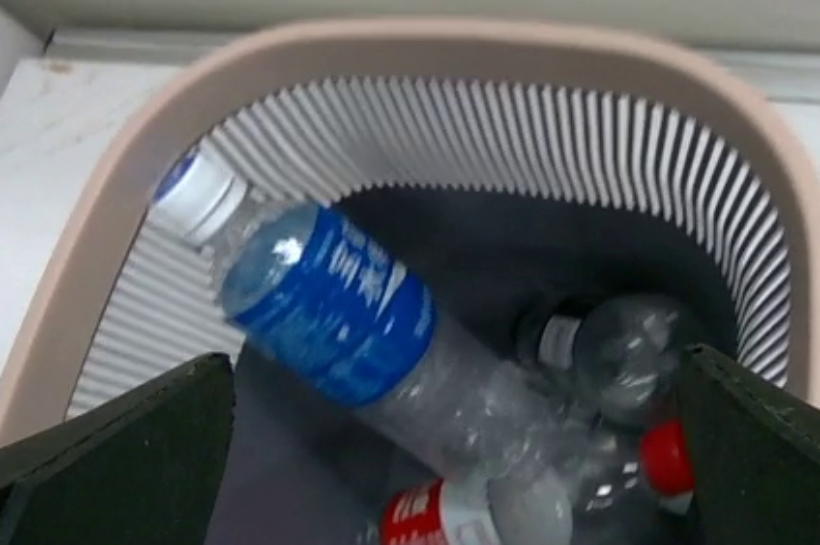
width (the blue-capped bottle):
5.8 cm
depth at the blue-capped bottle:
28.5 cm
